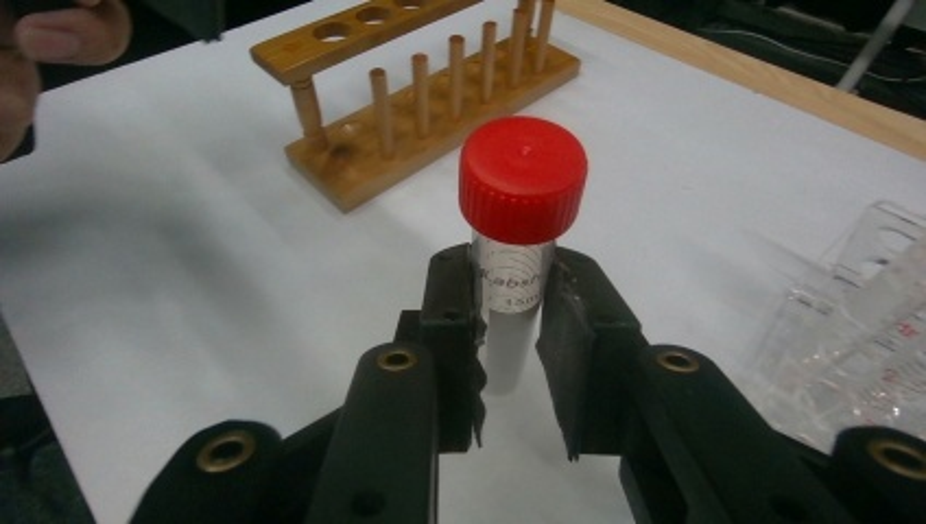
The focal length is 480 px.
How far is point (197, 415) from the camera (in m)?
0.217
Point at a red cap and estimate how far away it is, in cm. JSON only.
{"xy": [523, 158], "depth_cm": 6.2}
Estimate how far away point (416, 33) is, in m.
0.446
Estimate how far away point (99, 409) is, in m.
0.218
